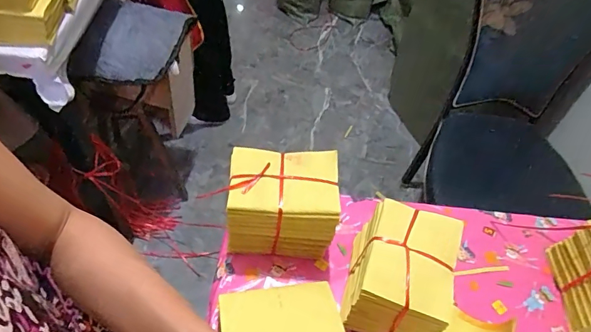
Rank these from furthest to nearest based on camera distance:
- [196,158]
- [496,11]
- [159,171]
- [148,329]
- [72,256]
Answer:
[196,158] > [159,171] > [496,11] > [72,256] > [148,329]

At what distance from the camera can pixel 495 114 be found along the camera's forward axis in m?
1.397

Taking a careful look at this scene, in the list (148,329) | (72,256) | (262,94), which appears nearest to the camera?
(148,329)

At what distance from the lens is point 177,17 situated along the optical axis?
4.010ft

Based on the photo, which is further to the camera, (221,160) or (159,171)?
(221,160)

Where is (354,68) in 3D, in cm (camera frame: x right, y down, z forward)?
(28.4, -47.0, 212.1)

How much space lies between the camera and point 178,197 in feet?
5.168

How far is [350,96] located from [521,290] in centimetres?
143.6

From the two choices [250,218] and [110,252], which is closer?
[110,252]

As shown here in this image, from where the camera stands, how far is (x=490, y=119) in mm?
1418

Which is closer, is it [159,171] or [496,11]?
[496,11]

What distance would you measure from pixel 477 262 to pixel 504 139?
85.7 cm

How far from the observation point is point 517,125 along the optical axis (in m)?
1.381

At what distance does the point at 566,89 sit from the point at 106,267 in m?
1.430

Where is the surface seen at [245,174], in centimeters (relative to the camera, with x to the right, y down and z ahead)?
(-7.5, 1.4, 62.9)

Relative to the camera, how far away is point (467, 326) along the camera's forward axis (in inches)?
25.47

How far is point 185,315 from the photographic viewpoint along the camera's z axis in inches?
11.28

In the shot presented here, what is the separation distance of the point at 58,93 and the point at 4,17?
161 millimetres

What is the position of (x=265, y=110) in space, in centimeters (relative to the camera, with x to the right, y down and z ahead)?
(-13.9, -25.0, 196.3)

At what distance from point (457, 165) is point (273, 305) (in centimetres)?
121.2

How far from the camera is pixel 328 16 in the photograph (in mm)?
2463

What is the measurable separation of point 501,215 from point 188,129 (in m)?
1.296

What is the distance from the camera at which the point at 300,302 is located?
0.576m
